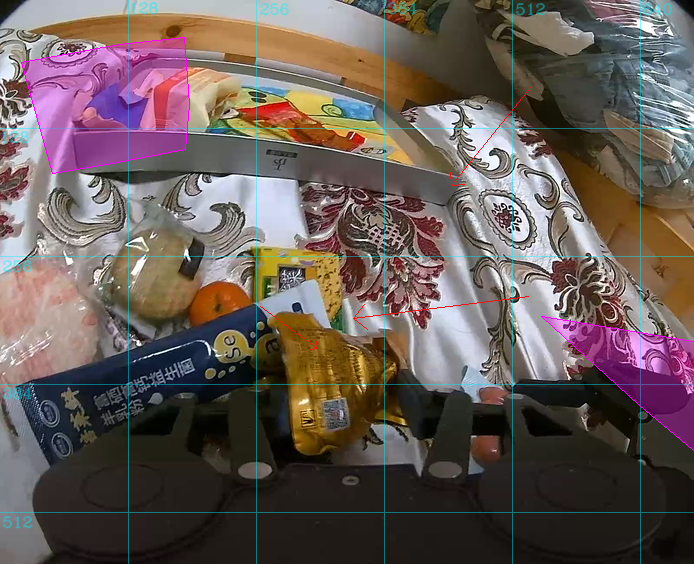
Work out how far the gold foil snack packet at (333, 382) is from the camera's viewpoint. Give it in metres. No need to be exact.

Roughly 0.11 m

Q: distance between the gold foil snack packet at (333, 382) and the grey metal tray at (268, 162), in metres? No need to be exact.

Roughly 0.18 m

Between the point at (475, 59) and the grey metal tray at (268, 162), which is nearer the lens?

The grey metal tray at (268, 162)

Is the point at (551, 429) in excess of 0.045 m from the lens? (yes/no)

Yes

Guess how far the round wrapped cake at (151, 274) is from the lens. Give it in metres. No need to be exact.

Roughly 0.13 m

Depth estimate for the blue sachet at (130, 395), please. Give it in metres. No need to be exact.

Roughly 0.10 m

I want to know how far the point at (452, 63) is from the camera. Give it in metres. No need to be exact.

Roughly 0.50 m

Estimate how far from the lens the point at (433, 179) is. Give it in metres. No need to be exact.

Roughly 0.28 m

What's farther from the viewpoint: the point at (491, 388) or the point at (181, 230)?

The point at (491, 388)

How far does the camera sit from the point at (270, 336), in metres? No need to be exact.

Roughly 0.14 m

